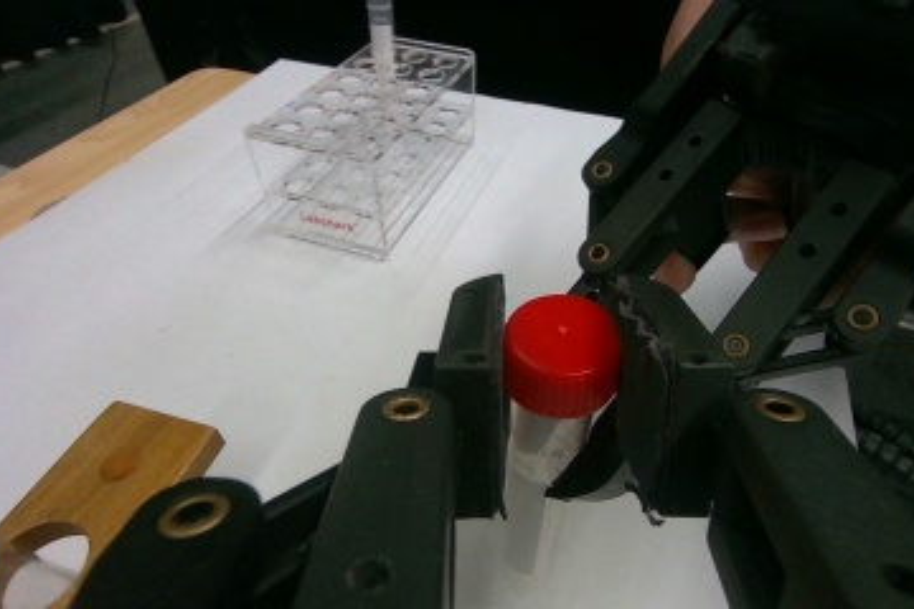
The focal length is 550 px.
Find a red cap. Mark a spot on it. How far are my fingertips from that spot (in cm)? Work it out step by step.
Where the fingertips would meet: pixel (554, 341), depth ~ 11.4 cm
Red cap: pixel (562, 338), depth ~ 8.9 cm
Forward = object depth - fingertip depth = 8.9 - 11.4 = -2.5 cm
Right of the fingertips ~ -0.1 cm
Down from the fingertips ~ -0.2 cm
Straight-line distance = sqrt(forward**2 + right**2 + down**2) = sqrt((-2.5)**2 + (-0.1)**2 + (-0.2)**2) = 2.5 cm
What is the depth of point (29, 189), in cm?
40.9
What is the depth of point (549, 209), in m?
0.384
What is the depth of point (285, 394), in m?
0.269
